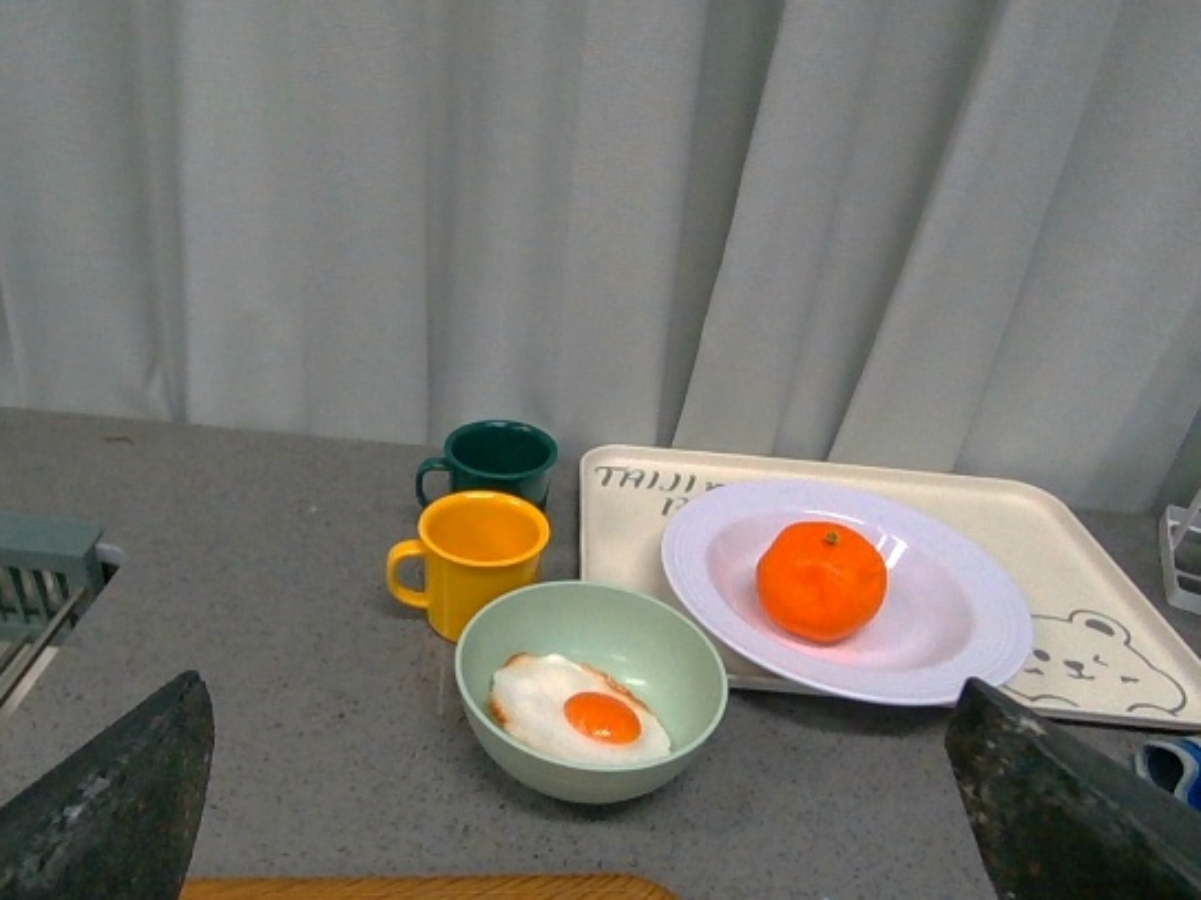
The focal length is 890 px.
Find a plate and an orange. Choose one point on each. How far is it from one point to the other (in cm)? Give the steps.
Plate: at (952, 620), depth ≈ 56.6 cm
Orange: at (819, 576), depth ≈ 51.9 cm
Difference in the image plane ≈ 10.8 cm
Depth difference = 56.6 - 51.9 = 4.7 cm
Straight-line distance = √(difference in the image plane² + depth difference²) = √(10.8² + 4.7²) = 11.8 cm
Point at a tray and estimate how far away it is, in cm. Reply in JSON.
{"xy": [1109, 662], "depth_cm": 55.9}
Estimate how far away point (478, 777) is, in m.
0.452
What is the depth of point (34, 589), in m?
0.617
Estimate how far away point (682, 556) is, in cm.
57.4
